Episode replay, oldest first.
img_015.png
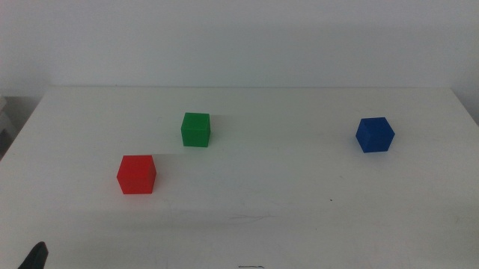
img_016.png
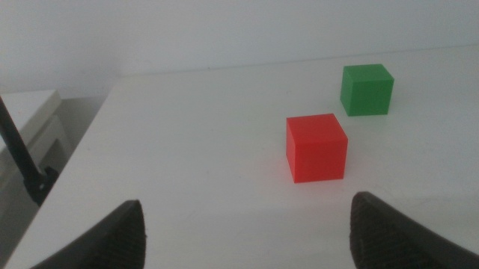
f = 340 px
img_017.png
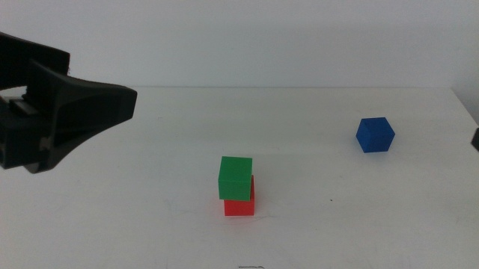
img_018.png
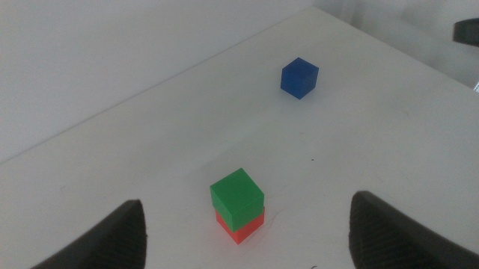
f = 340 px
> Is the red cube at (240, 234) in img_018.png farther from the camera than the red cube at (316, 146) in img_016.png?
Yep.
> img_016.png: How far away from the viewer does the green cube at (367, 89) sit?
42.7 cm.
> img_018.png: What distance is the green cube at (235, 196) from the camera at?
41.9 cm.
